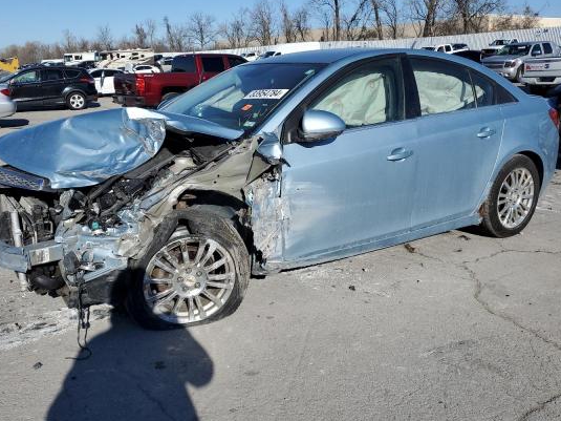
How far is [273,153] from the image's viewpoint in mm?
3696

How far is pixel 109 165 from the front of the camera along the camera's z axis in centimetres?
360

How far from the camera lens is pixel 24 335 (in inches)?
143

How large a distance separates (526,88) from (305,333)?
18.4 meters

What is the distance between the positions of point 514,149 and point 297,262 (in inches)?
93.4

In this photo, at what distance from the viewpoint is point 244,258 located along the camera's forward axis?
376 centimetres

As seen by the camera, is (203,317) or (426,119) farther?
(426,119)

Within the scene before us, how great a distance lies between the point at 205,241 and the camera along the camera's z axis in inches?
143

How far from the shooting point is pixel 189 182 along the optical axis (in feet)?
11.7

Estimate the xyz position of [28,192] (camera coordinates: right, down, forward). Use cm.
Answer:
(-173, -12, 382)

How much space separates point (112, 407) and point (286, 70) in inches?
110

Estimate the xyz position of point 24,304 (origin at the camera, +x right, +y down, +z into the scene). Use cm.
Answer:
(-187, 69, 407)

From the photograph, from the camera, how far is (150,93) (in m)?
16.4

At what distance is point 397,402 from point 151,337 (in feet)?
5.18

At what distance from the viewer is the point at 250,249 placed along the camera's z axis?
13.0ft

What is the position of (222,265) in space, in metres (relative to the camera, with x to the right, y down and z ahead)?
(-0.38, 0.36, 3.72)

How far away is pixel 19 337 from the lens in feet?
11.9

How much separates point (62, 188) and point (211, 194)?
94 cm

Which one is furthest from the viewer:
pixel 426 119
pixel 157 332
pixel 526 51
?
pixel 526 51

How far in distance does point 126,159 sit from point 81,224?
0.51 meters

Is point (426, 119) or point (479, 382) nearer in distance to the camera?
point (479, 382)

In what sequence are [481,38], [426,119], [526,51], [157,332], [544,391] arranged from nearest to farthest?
[544,391] < [157,332] < [426,119] < [526,51] < [481,38]
